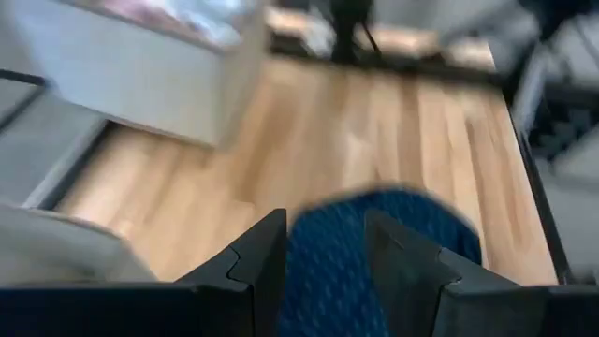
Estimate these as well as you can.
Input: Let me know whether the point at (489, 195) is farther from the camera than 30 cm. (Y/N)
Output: Y
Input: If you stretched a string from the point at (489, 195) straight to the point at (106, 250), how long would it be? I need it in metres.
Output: Roughly 0.540 m.
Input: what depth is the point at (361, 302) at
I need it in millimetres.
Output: Around 375 mm.
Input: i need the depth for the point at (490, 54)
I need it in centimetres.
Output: It's roughly 71.5 cm from the lens.
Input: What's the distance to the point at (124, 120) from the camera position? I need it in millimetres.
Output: I'd say 507 mm.
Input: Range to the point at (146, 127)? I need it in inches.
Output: I'd estimate 20.1 in.
